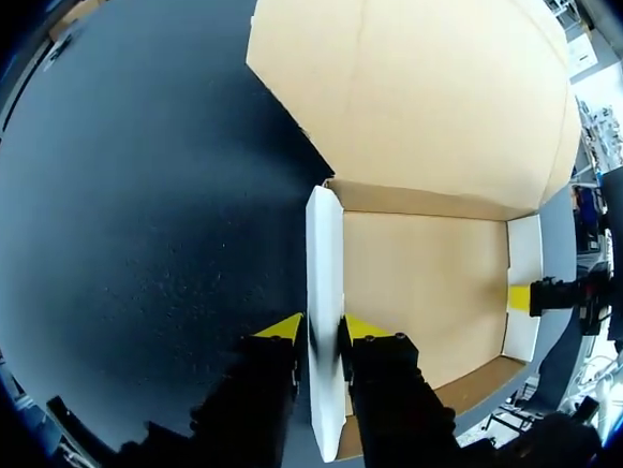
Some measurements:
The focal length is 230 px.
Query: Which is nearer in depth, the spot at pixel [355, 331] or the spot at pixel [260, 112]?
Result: the spot at pixel [355, 331]
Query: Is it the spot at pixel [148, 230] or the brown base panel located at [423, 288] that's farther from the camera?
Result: the brown base panel located at [423, 288]
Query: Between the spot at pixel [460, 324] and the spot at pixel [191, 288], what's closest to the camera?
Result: the spot at pixel [191, 288]
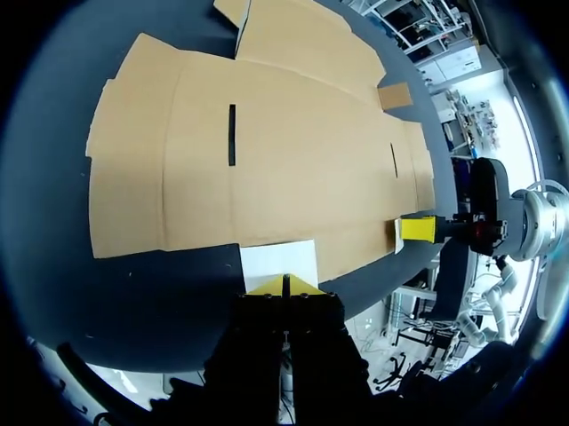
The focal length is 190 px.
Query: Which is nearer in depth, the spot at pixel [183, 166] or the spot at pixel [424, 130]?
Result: the spot at pixel [183, 166]
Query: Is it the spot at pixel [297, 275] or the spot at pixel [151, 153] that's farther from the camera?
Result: the spot at pixel [297, 275]
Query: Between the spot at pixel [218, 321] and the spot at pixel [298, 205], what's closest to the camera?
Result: the spot at pixel [218, 321]
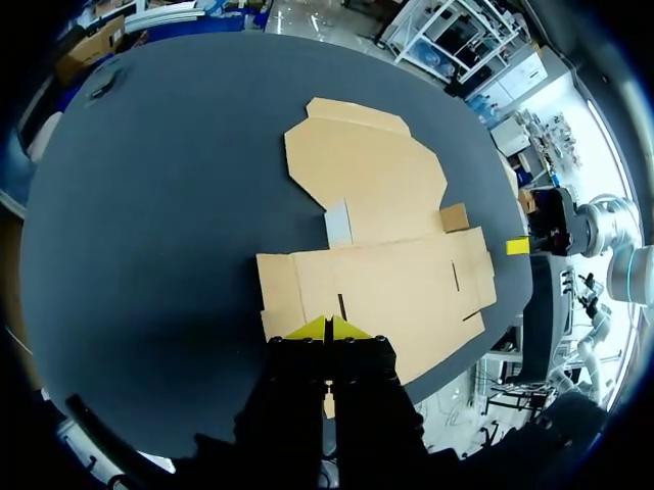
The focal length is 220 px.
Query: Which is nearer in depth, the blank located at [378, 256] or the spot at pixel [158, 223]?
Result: the spot at pixel [158, 223]
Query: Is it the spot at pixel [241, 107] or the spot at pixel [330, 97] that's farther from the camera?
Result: the spot at pixel [330, 97]
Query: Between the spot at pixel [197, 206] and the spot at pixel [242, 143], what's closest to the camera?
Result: the spot at pixel [197, 206]
